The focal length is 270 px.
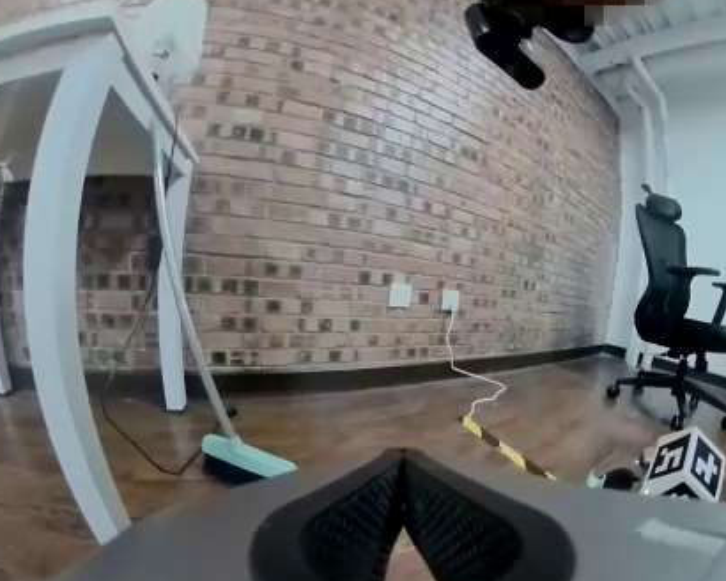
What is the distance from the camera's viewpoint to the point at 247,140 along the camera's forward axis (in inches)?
31.09

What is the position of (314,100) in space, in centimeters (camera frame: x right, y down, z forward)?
(-18.3, -66.6, 84.2)

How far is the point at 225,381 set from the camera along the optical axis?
824mm

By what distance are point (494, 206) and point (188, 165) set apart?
48.32 inches

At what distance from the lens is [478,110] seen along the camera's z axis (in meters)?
1.085

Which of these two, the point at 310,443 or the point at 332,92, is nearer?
the point at 310,443

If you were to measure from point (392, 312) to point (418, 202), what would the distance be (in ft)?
1.476

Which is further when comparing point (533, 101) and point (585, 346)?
point (585, 346)

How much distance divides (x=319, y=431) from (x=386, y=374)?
0.406 metres

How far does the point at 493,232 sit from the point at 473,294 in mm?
321

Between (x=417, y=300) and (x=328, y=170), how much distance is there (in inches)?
23.25

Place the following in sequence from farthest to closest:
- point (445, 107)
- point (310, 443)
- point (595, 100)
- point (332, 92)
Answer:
point (595, 100)
point (445, 107)
point (332, 92)
point (310, 443)

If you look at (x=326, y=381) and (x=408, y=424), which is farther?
(x=326, y=381)

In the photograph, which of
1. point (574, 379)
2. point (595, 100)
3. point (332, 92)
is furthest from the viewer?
point (595, 100)

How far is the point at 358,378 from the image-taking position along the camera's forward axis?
0.993 m

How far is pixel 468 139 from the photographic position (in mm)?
1078

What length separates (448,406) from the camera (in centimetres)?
88.8

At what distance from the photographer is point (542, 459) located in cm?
55.2

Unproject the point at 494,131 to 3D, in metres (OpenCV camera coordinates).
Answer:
(0.627, -0.804, 1.131)

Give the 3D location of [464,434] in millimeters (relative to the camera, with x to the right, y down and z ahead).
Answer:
(304, 441, 702)

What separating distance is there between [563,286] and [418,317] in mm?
1152

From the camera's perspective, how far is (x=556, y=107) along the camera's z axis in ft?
4.275

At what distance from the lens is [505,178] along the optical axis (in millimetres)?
1180
